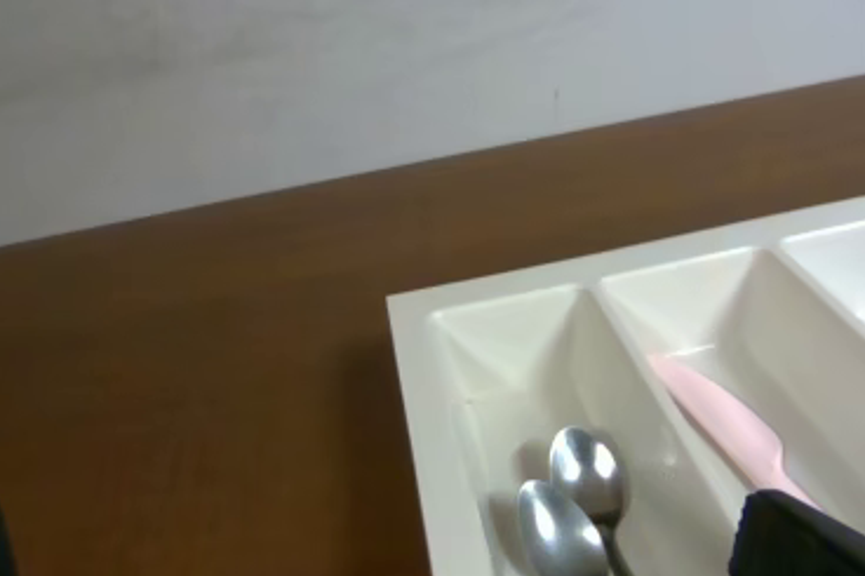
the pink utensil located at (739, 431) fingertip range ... 0.263 meters.
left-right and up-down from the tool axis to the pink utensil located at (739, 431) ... Right by 0.147 meters and down by 0.126 meters.
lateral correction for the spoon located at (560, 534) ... Right.
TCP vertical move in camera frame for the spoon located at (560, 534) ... Down.
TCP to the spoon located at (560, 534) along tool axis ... 0.128 meters.
